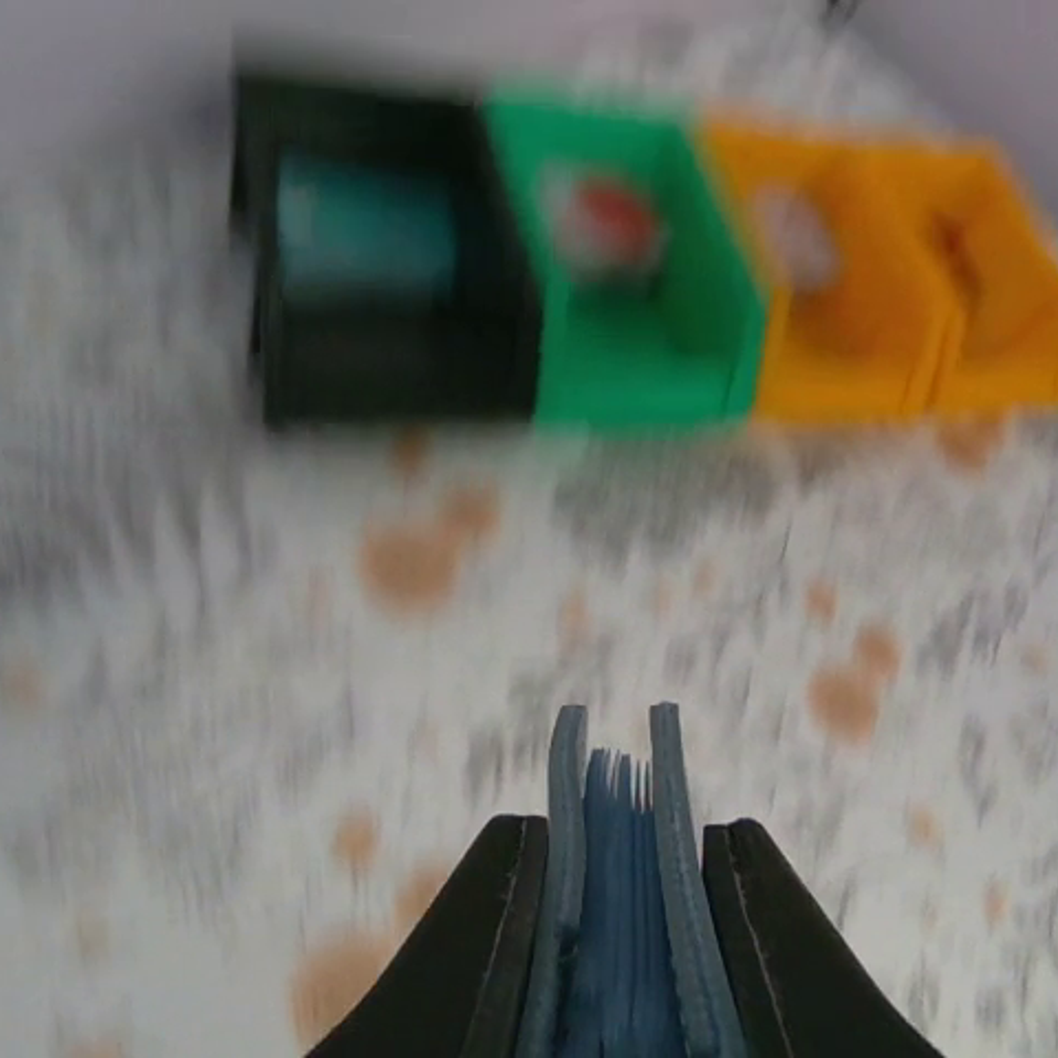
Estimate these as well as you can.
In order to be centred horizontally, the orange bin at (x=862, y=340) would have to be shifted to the left.
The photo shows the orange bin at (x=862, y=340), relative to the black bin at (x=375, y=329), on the right.
